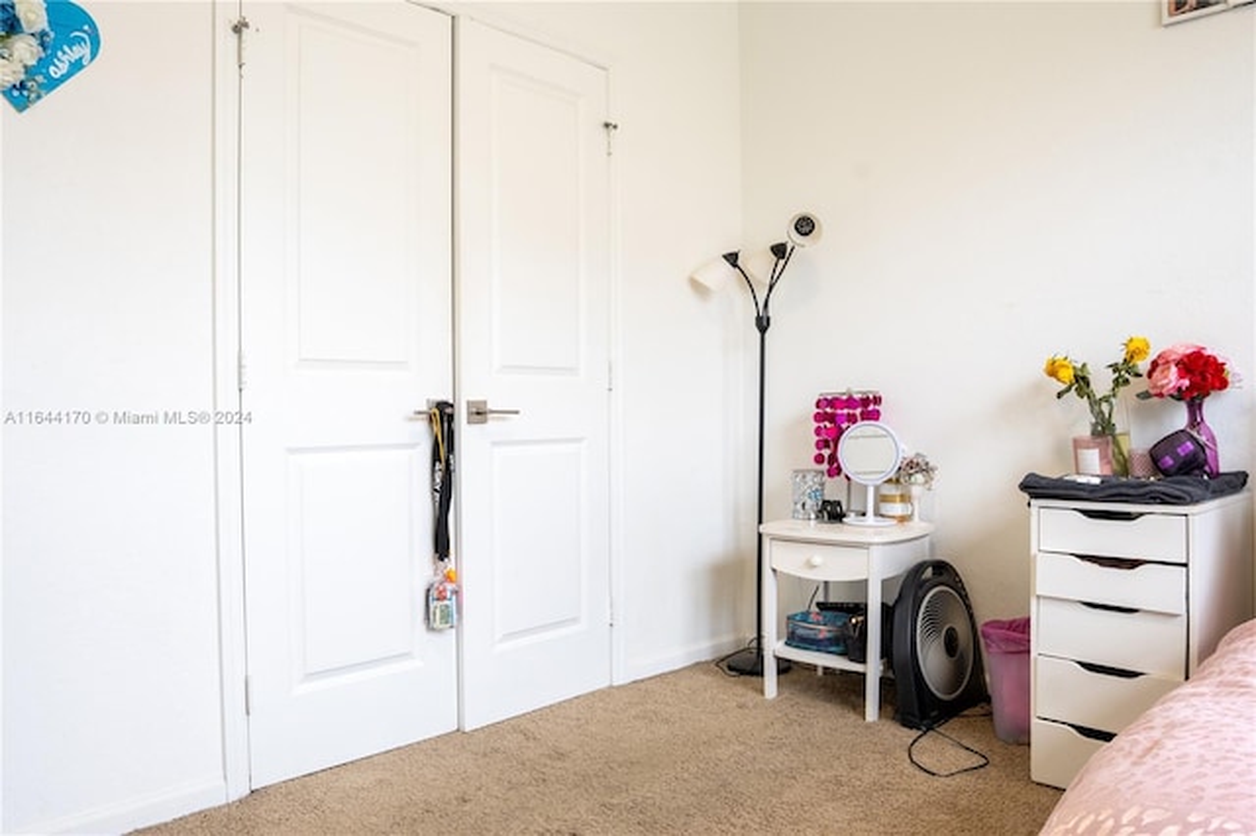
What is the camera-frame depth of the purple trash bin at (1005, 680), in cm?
237.5
